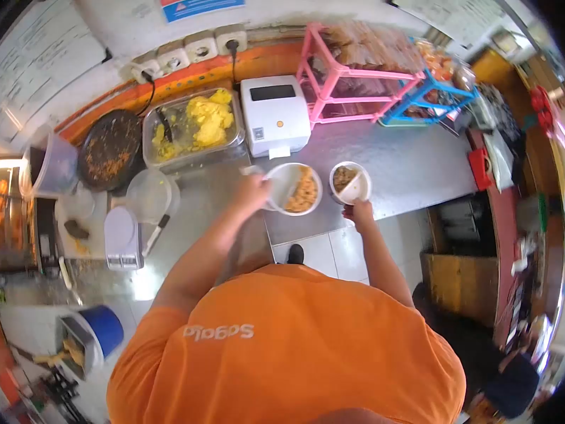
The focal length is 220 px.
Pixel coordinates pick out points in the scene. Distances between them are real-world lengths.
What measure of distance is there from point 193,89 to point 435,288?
1.954 metres

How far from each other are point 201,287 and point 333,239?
123.9 cm

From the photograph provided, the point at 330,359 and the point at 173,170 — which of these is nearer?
the point at 330,359

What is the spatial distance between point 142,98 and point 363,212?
805 mm

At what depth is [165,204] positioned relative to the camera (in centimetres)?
56.6

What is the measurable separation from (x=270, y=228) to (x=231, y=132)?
12.44 inches

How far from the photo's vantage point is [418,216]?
1475 millimetres

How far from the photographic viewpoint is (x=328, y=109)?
27.65 inches

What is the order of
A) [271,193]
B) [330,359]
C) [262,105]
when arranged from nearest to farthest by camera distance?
[330,359] < [271,193] < [262,105]

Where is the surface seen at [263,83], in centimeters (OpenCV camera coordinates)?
(-5.2, -37.6, 55.7)

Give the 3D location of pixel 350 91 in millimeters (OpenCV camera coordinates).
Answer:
(209, -359, 556)

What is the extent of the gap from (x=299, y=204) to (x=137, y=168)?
489mm

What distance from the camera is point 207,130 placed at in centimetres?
55.5

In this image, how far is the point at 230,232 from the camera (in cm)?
42.7

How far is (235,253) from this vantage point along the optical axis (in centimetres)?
70.9

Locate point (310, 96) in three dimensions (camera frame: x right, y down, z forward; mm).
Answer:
(111, -441, 748)

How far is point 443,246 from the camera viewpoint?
1525 millimetres

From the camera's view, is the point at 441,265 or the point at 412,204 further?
the point at 441,265

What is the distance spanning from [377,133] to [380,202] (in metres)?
0.280

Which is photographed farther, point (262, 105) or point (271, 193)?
point (262, 105)

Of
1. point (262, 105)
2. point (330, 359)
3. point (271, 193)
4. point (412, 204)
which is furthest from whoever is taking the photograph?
point (412, 204)

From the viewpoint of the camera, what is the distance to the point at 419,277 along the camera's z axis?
151.6cm

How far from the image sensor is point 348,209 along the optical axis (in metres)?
0.611
